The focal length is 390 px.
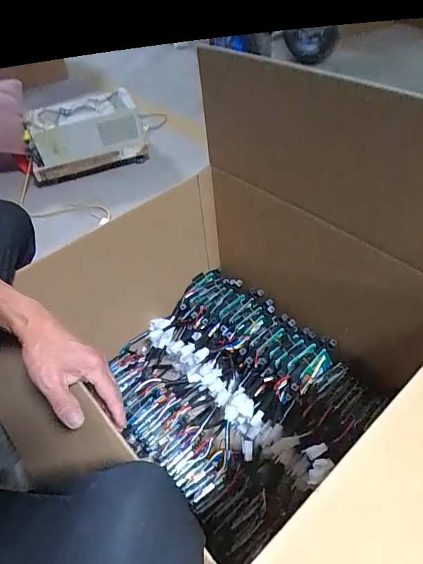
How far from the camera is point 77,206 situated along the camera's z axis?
61.30 inches

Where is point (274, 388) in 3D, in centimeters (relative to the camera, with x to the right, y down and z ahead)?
(12.0, 20.1, 74.4)

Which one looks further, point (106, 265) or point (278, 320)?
point (106, 265)

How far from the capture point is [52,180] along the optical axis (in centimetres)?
168.8

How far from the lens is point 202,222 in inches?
33.81

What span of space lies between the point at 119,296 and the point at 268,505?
72.0 cm

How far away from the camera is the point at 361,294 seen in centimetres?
79.5

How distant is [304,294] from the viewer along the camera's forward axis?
0.87 m

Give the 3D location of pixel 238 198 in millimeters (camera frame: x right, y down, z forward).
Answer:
(54, -165, 776)

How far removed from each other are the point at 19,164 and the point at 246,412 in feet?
5.08

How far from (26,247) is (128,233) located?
415mm

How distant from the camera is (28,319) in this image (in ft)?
1.46

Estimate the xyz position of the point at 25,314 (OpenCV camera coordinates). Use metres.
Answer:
(-0.212, 0.037, 0.447)

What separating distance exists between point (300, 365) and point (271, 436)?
0.459 ft

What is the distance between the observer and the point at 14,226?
0.62m

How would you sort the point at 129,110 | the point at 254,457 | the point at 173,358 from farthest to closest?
the point at 129,110
the point at 173,358
the point at 254,457

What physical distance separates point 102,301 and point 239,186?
63.4cm

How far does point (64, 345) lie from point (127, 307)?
2.366 feet

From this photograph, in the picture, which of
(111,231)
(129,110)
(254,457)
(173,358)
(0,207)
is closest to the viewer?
(0,207)

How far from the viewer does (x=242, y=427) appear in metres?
0.75

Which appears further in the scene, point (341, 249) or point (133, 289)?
point (133, 289)

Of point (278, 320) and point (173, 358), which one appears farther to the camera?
point (173, 358)

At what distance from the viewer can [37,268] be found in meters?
1.21
